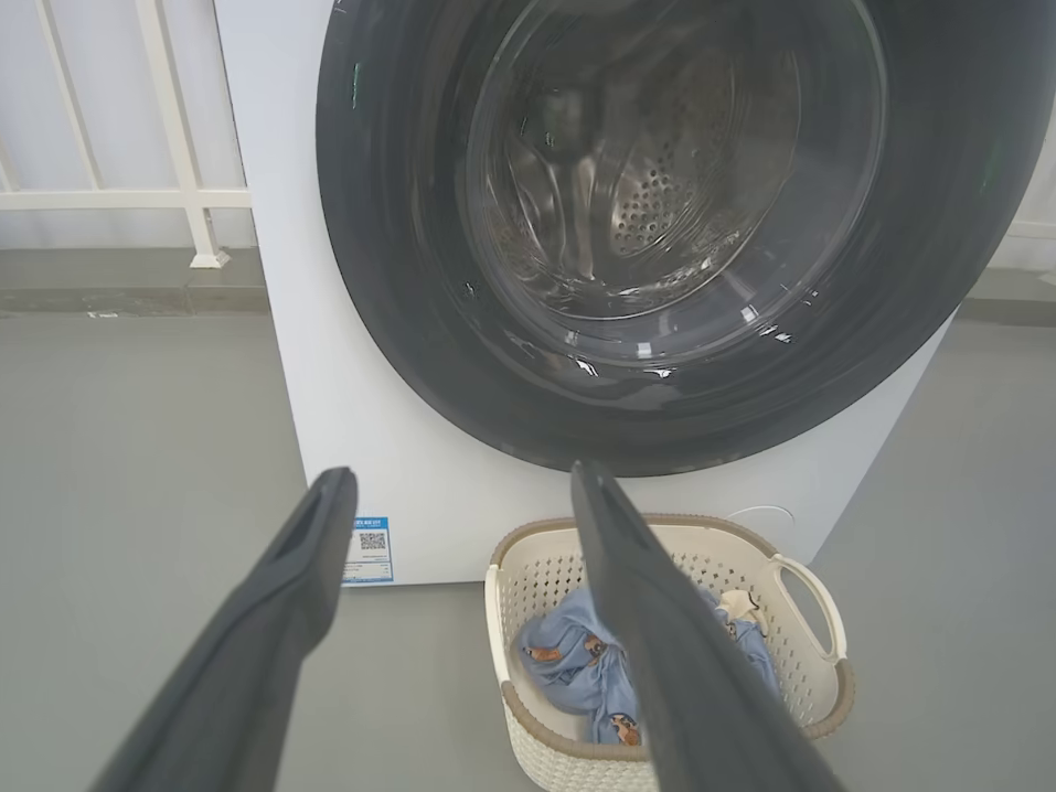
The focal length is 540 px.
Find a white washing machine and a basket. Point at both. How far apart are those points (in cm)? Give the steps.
White washing machine: at (635, 211), depth ≈ 44.5 cm
Basket: at (727, 558), depth ≈ 54.8 cm
Gap across the image ≈ 34.4 cm
Depth gap = 54.8 - 44.5 = 10.3 cm
Total distance = √(gap across the image² + depth gap²) = √(34.4² + 10.3²) = 35.9 cm
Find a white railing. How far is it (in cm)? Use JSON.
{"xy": [188, 198], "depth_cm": 110.5}
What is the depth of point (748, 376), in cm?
44.9
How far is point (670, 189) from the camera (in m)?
0.436
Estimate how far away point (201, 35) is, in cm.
94.7
